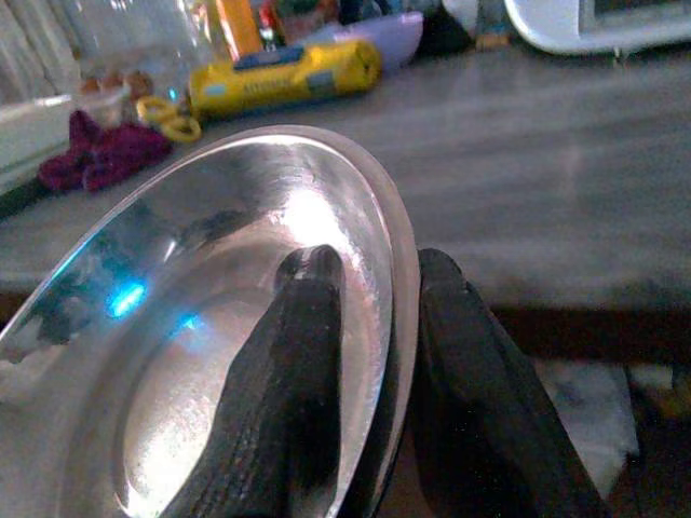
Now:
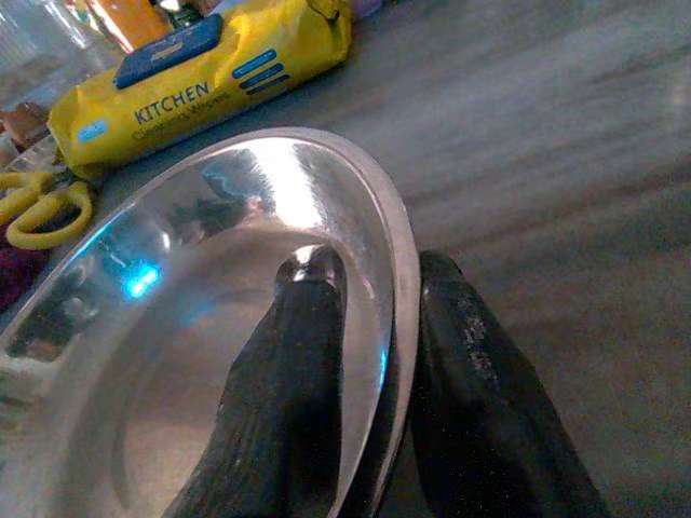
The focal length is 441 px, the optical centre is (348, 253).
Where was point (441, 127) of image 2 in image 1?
[402, 122]
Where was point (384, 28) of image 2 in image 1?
[396, 79]
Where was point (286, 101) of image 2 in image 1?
[329, 103]
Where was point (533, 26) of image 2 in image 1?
[463, 92]
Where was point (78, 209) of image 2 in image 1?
[192, 131]
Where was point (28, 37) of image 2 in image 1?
[158, 29]
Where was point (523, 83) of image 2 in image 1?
[444, 112]
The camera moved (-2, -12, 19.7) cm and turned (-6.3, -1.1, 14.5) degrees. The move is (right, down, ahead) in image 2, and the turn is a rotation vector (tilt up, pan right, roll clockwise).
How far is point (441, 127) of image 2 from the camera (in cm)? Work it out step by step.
In image 1: (402, 122)
Lens distortion: small
Corrected for the turn = (402, 122) rotated by (6.3, 1.1, -14.5) degrees = (371, 56)
Parallax in y = 56 - 127 = -71 px
Pixels from centre = 56 - 253 = -197 px
Depth = (focal length * move down - pixels from centre * move ahead) / parallax = (441 * (-12) - (-197) * 19.7) / (-71) = (-5292 - (-3880.9)) / (-71) = -1411.1 / (-71) = 19.9 cm
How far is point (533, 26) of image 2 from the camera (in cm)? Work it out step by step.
In image 1: (463, 92)
Lens distortion: small
Corrected for the turn = (463, 92) rotated by (6.3, 1.1, -14.5) degrees = (425, 7)
Parallax in x = 425 - 533 = -108 px
Pixels from centre = 425 - 348 = 77 px
Depth = (focal length * move right - pixels from centre * move ahead) / parallax = (441 * (-2) - 77 * 19.7) / (-108) = (-882 - 1516.9) / (-108) = -2398.9 / (-108) = 22.2 cm
